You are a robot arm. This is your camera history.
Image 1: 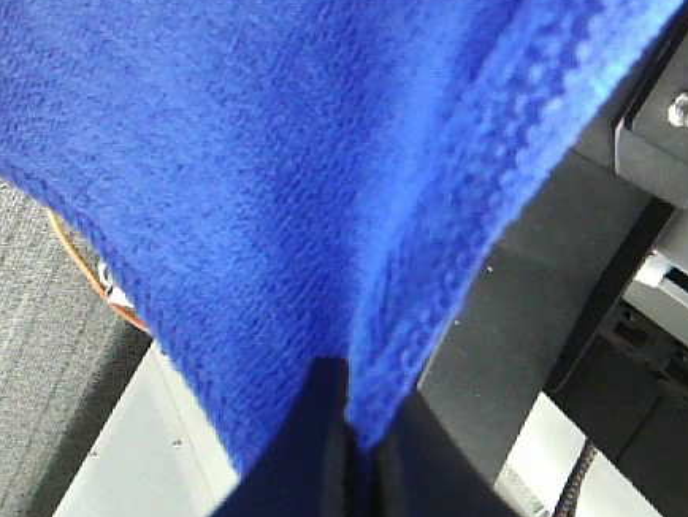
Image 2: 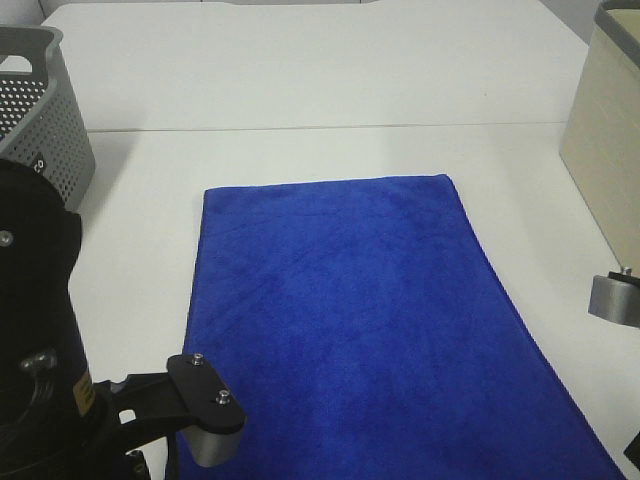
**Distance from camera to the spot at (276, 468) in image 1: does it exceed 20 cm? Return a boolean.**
false

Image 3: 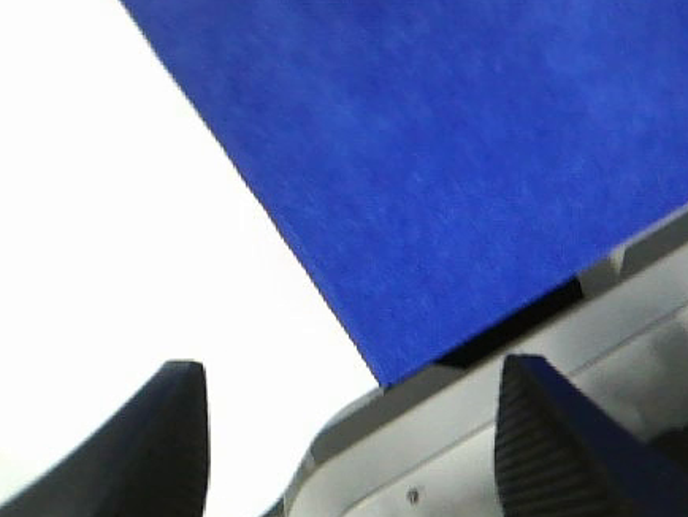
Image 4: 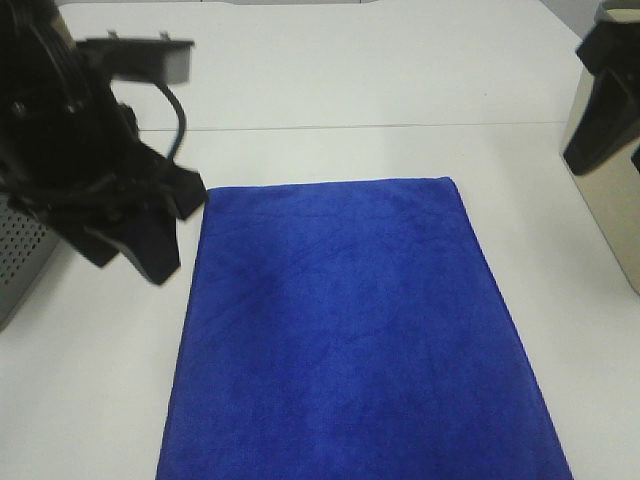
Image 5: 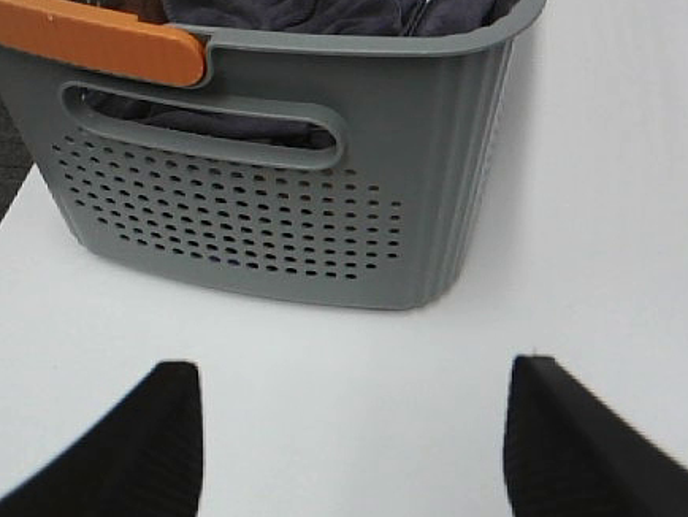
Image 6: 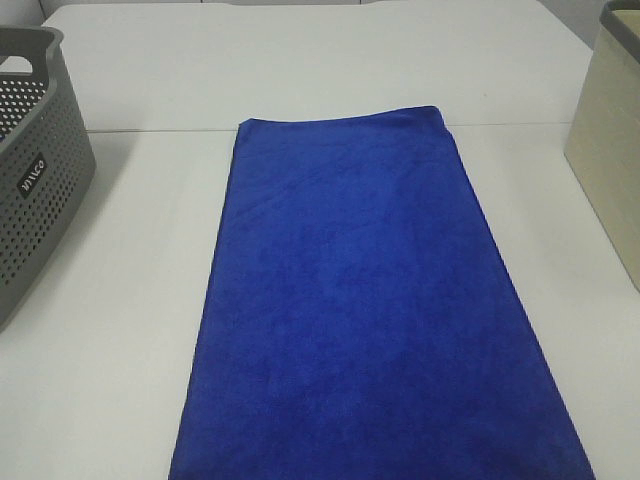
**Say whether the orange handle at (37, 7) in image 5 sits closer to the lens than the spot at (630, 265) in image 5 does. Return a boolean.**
true

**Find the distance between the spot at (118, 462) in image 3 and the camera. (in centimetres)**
Depth: 8.8 cm.

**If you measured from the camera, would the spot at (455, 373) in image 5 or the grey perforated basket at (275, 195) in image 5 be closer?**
The nearer one is the grey perforated basket at (275, 195) in image 5.

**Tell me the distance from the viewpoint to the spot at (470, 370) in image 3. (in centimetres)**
Around 55.9 cm.

